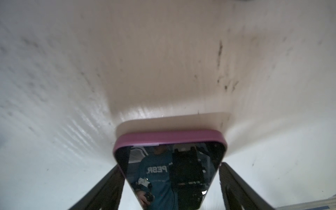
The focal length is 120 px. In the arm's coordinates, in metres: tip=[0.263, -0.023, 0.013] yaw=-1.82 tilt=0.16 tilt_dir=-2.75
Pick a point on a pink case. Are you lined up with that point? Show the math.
Pink case: pixel (169, 138)
Going straight down, the gripper lands at: (171, 168)
Gap right in the image ≈ -0.002 m
Gap up in the image ≈ 0.040 m
Image right, in the arm's axes = (cos(yaw), sin(yaw)) = (cos(-1.82), sin(-1.82)) = (-0.247, -0.969)
Image up, in the arm's axes = (-sin(yaw), cos(yaw)) = (0.969, -0.247)
Move = gap right × image right + gap up × image up = -0.002 × (-0.247, -0.969) + 0.040 × (0.969, -0.247) = (0.039, -0.008) m
Goal = tip + move = (0.263, -0.023) + (0.039, -0.008) = (0.302, -0.031) m
Distance to move = √(0.039² + (-0.008)²) = 0.040 m
Lined up (within 0.02 m)? 0.040 ≥ 0.02, so no
